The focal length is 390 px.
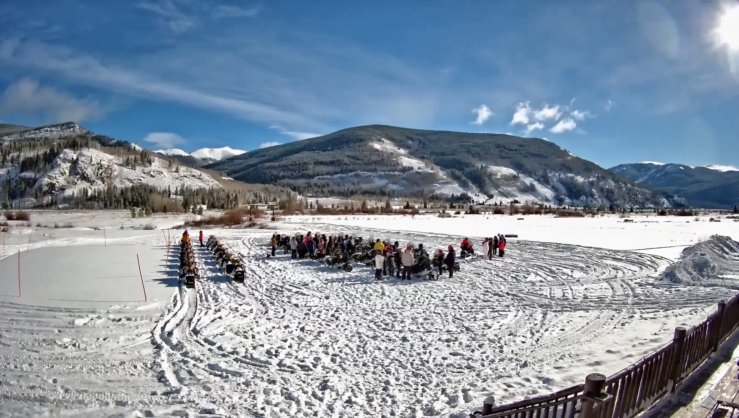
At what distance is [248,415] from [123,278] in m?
13.1

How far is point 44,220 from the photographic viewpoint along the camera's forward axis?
183ft

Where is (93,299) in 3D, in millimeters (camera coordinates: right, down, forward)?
(-9019, 2940, 12898)

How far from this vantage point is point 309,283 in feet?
52.7

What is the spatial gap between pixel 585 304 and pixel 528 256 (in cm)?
1042

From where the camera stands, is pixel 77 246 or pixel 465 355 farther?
pixel 77 246

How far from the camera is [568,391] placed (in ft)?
13.2

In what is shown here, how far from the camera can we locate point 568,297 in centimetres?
1334

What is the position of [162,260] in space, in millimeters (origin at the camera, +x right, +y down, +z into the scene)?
(-11276, 2806, 21500)

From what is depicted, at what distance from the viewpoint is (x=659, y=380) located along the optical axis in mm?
5371

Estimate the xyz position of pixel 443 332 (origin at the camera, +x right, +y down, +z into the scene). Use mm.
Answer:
(1894, 3156, 10133)

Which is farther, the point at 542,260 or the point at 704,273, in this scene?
the point at 542,260

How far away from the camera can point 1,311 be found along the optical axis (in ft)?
37.6

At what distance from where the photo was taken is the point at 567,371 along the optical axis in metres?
7.39

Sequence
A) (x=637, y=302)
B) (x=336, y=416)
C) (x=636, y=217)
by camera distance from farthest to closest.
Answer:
(x=636, y=217) → (x=637, y=302) → (x=336, y=416)

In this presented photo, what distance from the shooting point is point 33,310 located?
455 inches

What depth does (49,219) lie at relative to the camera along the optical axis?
5909cm

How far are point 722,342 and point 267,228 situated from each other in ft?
136

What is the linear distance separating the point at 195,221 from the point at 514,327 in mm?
49371

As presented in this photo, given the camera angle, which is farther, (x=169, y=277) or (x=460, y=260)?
(x=460, y=260)

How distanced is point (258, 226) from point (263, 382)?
135 feet

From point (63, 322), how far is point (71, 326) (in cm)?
54

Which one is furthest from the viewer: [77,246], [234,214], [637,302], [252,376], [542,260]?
[234,214]
